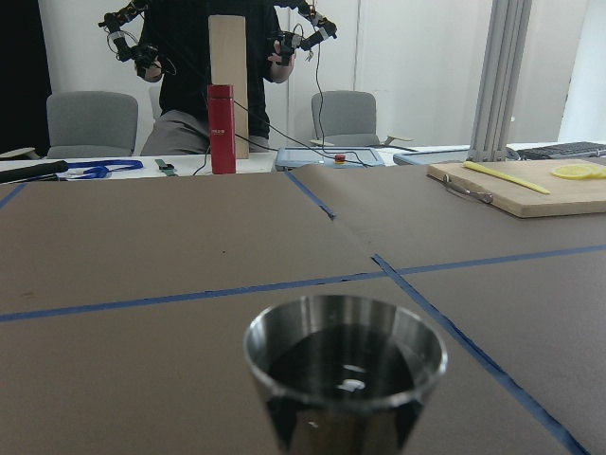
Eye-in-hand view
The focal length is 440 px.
**What's farther from the viewpoint: point (232,161) or point (448,289)?**
point (232,161)

**What's nearer the camera in this picture, point (157,399) or point (546,318)?**
point (157,399)

**Next, the distance between point (325,158) and point (546,318).**
91.9 cm

**What depth would a depth sensor at the camera report for point (347,178)?**
72.4 cm

**What's the depth of point (325,158) in this frame?**
121.0 cm

